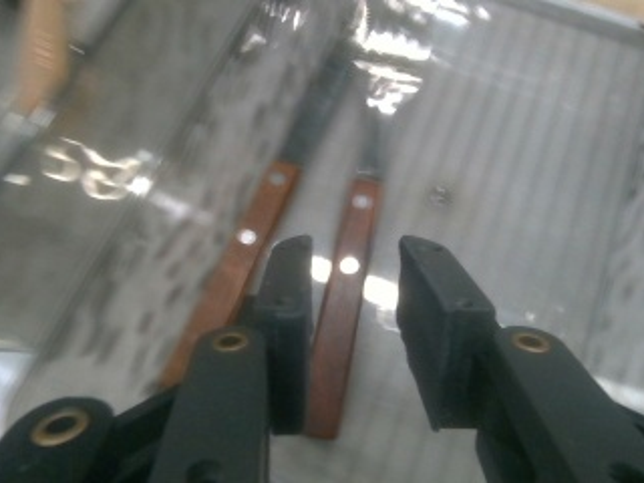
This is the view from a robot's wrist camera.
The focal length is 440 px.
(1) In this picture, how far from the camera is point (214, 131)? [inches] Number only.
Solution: 7.9
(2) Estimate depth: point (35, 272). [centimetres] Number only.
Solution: 17.9
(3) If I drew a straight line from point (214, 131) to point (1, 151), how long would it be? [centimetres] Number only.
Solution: 9.7
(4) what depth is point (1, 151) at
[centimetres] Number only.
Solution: 19.6
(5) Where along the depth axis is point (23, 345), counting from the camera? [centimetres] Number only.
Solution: 17.2
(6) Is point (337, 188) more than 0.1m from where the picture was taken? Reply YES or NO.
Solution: YES
